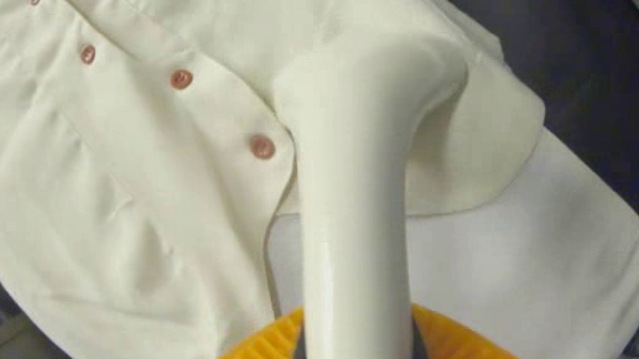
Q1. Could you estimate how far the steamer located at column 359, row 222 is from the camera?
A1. 12.5 centimeters.

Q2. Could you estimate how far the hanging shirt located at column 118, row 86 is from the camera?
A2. 23.1 centimeters.

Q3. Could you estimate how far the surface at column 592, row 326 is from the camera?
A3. 20.3 centimeters.

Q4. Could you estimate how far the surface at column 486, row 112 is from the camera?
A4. 20.8 centimeters.

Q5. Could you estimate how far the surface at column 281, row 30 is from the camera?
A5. 22.9 centimeters.

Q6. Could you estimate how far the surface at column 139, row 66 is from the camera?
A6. 23.0 centimeters.

